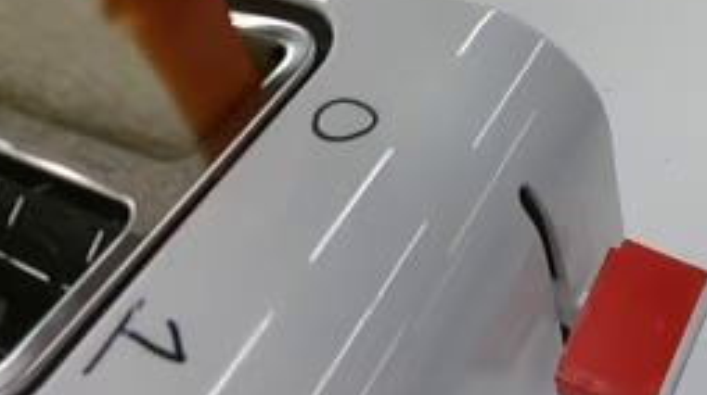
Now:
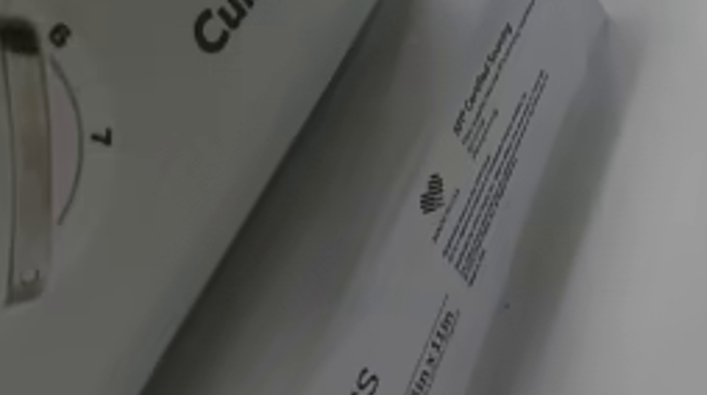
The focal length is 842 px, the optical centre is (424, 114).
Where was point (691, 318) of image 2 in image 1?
out of view
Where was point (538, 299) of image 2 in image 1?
out of view
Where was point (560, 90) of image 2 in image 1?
out of view
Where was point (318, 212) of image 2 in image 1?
out of view
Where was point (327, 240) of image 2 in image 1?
out of view
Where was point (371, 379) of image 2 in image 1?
out of view
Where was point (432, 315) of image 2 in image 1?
out of view
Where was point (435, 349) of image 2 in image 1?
out of view
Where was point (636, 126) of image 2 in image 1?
out of view
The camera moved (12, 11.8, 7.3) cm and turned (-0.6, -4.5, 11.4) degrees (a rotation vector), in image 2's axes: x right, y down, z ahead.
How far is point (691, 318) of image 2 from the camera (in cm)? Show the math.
In image 1: out of view, so can't triangulate
Depth by eye ≈ 17.9 cm
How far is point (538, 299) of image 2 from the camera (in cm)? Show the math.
In image 1: out of view, so can't triangulate
Depth by eye ≈ 19.7 cm
